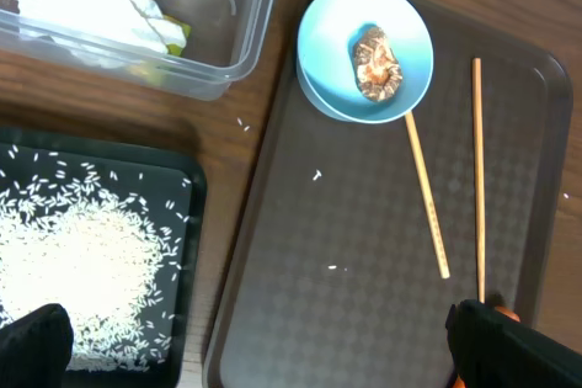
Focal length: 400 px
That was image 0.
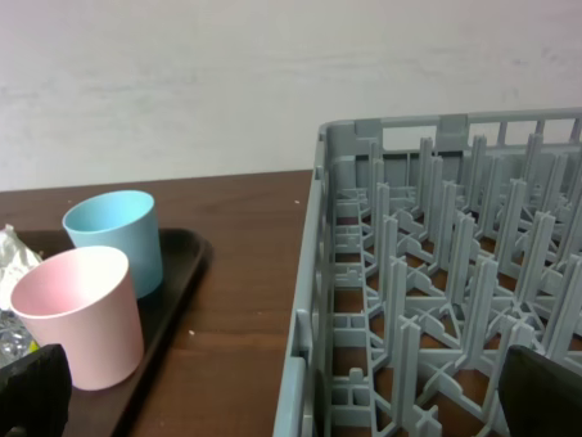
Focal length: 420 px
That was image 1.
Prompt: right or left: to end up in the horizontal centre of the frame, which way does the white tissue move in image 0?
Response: right

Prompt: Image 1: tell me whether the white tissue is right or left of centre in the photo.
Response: left

